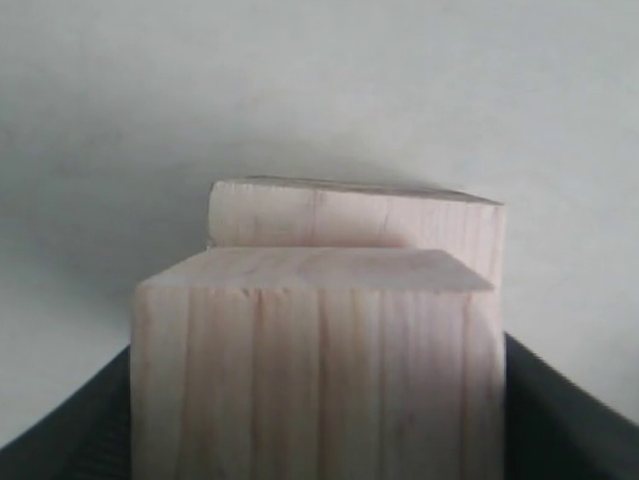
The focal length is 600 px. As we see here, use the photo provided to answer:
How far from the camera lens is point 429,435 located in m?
0.094

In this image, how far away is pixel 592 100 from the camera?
22.8 centimetres

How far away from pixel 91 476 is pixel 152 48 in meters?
0.200

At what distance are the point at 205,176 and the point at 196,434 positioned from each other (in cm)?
16.9

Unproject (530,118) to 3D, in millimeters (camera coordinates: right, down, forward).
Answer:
(80, -46, 230)

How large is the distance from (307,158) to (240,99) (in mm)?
36

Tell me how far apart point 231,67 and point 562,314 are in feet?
0.533

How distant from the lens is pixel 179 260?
0.814 ft

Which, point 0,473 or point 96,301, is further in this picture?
point 96,301

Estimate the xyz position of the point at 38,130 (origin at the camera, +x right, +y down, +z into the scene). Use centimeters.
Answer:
(-11.6, -4.5, 24.6)

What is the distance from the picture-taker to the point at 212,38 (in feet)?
0.774

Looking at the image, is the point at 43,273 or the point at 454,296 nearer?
the point at 454,296

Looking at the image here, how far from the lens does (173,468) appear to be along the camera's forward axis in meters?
0.075

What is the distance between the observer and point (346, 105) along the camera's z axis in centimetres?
23.5

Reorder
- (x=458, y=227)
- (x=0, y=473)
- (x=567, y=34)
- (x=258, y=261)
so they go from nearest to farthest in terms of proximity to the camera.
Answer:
(x=0, y=473) < (x=258, y=261) < (x=458, y=227) < (x=567, y=34)

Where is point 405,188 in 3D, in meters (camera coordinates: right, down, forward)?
(0.031, -0.019, 0.216)

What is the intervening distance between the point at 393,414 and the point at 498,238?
0.265 ft

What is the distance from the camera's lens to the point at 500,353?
3.72 inches

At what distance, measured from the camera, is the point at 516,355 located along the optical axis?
10.4 centimetres

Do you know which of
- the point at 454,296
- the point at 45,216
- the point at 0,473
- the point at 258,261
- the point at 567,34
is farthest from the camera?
the point at 45,216

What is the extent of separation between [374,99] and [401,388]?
0.161 meters

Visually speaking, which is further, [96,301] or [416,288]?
[96,301]

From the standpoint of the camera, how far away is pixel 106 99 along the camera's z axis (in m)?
0.242
